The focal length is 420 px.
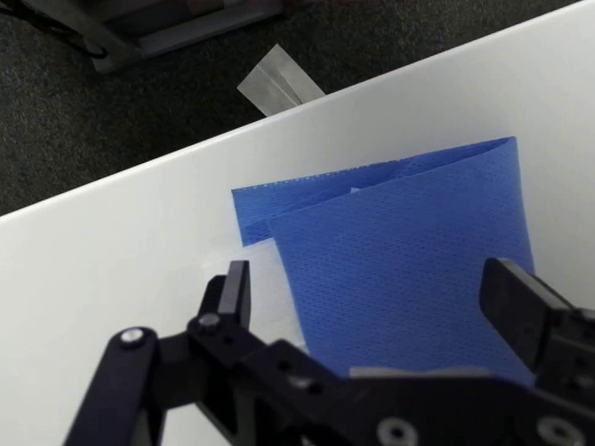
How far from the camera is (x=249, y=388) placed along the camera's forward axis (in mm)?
92

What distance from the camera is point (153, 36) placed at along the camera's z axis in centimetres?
101.5

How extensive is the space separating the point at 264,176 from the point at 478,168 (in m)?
0.130

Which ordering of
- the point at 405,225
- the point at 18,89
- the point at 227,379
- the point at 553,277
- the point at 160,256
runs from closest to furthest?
the point at 227,379, the point at 405,225, the point at 160,256, the point at 553,277, the point at 18,89

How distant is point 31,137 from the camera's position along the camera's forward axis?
1101mm

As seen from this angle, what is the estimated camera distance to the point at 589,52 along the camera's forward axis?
28.6 cm

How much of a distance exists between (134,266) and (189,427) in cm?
12.7

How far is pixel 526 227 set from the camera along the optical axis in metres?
0.276

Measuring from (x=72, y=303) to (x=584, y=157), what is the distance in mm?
362

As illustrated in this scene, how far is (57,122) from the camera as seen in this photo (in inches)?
43.33

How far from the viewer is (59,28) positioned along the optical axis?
2.952 ft

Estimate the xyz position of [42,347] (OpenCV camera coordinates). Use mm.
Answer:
(-174, 85, 283)

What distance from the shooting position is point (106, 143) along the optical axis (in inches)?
44.24

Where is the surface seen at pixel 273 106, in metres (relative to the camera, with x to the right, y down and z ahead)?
(-0.065, -0.317, 1.147)

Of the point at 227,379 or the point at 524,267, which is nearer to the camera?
the point at 227,379

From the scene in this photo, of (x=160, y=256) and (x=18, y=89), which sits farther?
(x=18, y=89)

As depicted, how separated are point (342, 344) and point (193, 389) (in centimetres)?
17.6

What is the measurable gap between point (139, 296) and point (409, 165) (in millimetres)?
201

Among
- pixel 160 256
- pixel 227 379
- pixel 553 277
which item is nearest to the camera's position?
pixel 227 379

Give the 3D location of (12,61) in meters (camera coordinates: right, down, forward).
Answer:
(-0.732, -0.416, 1.059)

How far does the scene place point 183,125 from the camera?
113.5cm

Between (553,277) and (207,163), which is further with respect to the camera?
(553,277)

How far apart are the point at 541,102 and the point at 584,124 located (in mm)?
35
